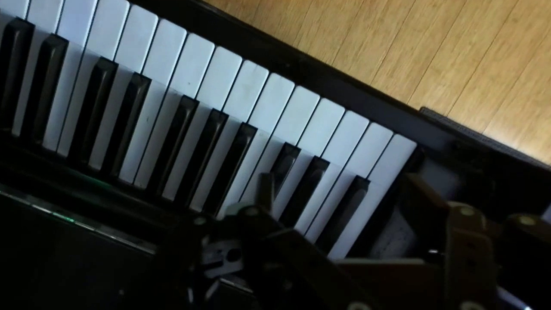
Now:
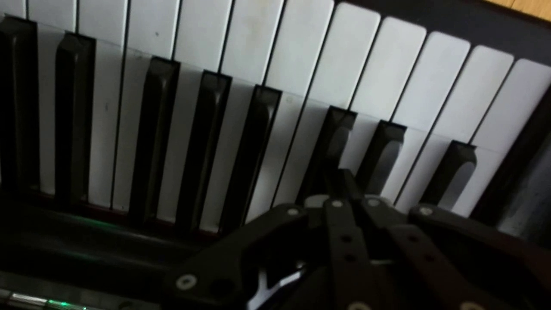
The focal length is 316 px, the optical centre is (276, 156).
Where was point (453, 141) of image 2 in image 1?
[356, 176]
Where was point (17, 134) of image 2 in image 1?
[88, 127]
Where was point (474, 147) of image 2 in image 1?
[369, 181]
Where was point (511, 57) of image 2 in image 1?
[391, 132]
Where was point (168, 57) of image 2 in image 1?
[193, 97]
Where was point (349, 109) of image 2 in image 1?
[296, 146]
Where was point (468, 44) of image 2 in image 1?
[368, 120]
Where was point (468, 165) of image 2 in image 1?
[361, 192]
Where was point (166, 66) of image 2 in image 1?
[191, 102]
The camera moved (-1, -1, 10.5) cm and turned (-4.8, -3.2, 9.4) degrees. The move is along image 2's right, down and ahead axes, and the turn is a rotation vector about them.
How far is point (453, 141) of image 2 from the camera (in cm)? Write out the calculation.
Match in image 1: (356, 176)
Lens distortion: small
Corrected for the turn = (356, 176) rotated by (4.8, 3.2, -9.4) degrees = (375, 135)
Parallax in x = 375 - 453 = -78 px
Pixels from centre = 375 - 276 = 99 px
Depth = (focal length · move right - pixels from centre · move ahead) / parallax = (316 · (-1) - 99 · 10.5) / (-78) = (-316 - 1039.5) / (-78) = -1355.5 / (-78) = 17.4 cm
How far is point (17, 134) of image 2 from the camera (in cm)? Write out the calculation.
Match in image 1: (88, 127)
Lens distortion: small
Corrected for the turn = (88, 127) rotated by (4.8, 3.2, -9.4) degrees = (106, 131)
Parallax in x = 106 - 17 = 89 px
Pixels from centre = 106 - 276 = -170 px
Depth = (focal length · move right - pixels from centre · move ahead) / parallax = (316 · (-1) - (-170) · 10.5) / 89 = (-316 - (-1785)) / 89 = 1469 / 89 = 16.5 cm
